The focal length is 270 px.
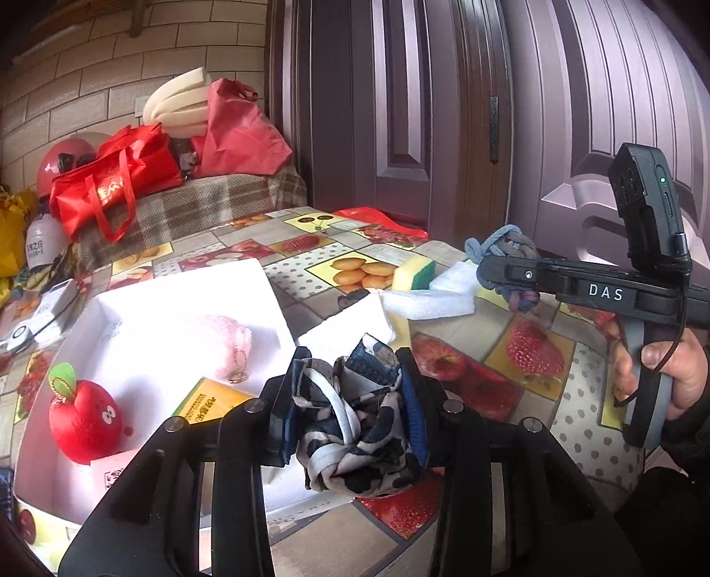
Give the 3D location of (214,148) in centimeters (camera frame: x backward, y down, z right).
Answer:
(-63.1, -40.2, -38.7)

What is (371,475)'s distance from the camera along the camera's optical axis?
2.85 inches

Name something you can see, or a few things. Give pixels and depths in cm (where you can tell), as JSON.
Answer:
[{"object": "yellow packet", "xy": [213, 400], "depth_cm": 15.2}, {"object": "red apple plush", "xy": [84, 420]}, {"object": "pink fluffy ball", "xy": [222, 342], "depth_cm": 20.0}]

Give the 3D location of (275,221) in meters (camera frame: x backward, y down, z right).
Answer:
(-0.636, -0.168, -0.184)

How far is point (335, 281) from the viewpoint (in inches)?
14.72

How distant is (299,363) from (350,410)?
2.7 cm

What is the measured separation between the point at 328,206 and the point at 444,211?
41.1cm

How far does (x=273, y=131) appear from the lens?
2.315ft

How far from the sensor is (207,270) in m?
0.32

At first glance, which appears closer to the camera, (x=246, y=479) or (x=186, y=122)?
(x=246, y=479)

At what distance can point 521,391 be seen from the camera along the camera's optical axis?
19.0 cm

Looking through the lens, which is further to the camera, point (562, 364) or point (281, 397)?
point (562, 364)

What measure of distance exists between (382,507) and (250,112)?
0.92 m

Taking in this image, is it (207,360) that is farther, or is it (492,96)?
(492,96)

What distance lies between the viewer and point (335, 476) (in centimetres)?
7.2

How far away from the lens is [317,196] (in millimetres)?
893

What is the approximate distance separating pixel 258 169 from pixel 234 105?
0.23 meters

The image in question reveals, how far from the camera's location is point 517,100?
0.44 m
